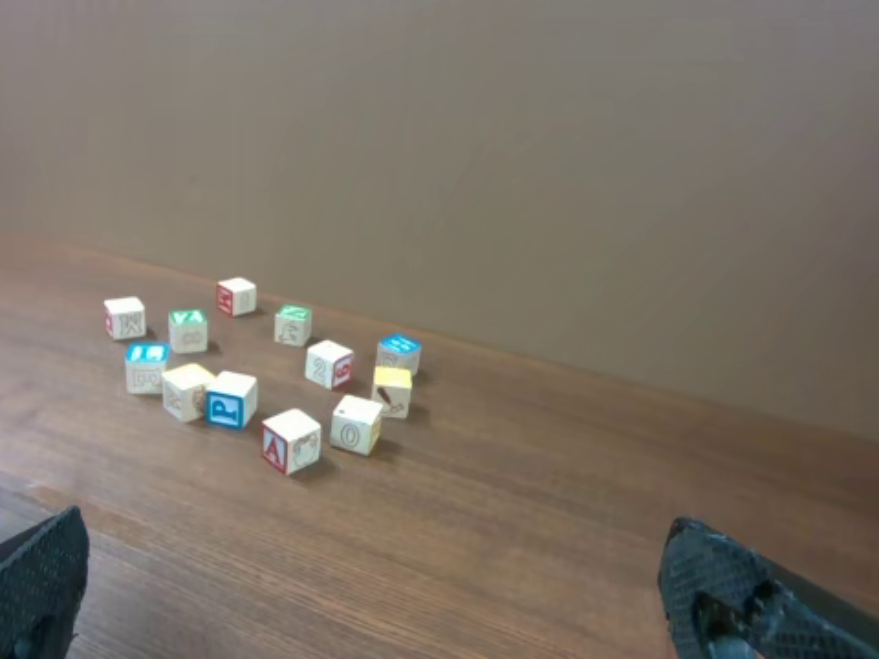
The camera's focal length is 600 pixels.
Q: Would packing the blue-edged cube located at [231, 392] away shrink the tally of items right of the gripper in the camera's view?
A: no
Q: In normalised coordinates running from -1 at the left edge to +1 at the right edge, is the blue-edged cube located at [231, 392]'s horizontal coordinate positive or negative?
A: negative
